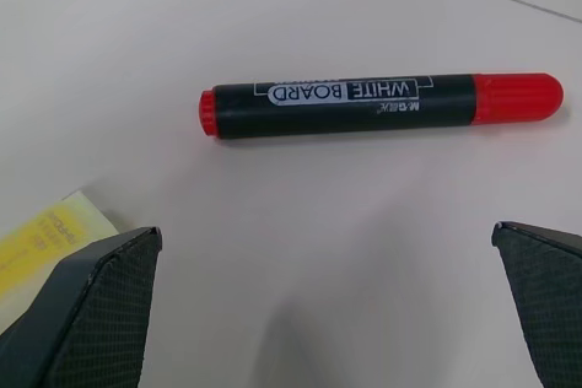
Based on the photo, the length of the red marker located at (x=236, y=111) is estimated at 12.3 centimetres.
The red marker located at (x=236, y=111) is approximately 1.7 centimetres in width.
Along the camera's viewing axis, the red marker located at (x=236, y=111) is 16.1 centimetres out.
